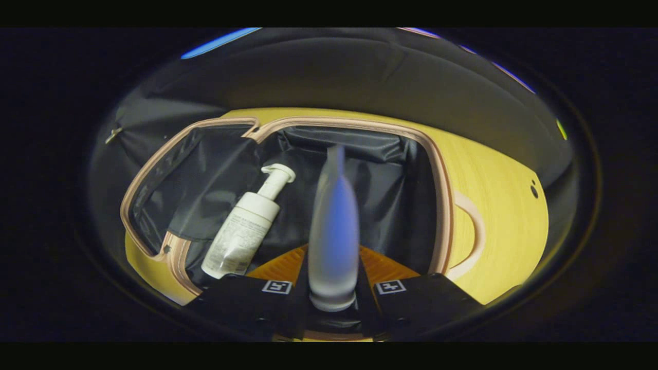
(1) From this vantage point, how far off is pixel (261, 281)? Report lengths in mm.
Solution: 68 millimetres.
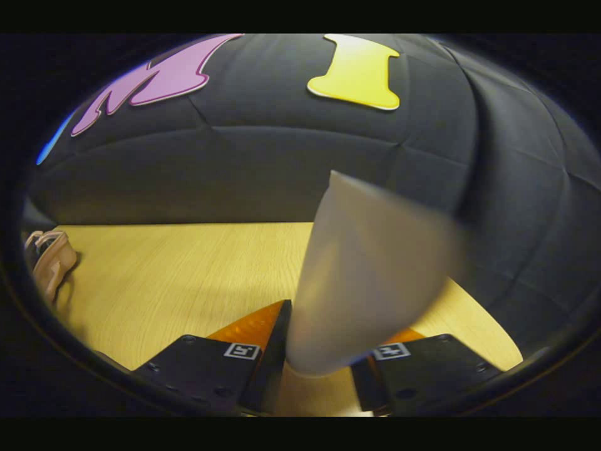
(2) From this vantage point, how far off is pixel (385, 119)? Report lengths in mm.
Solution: 274 millimetres.
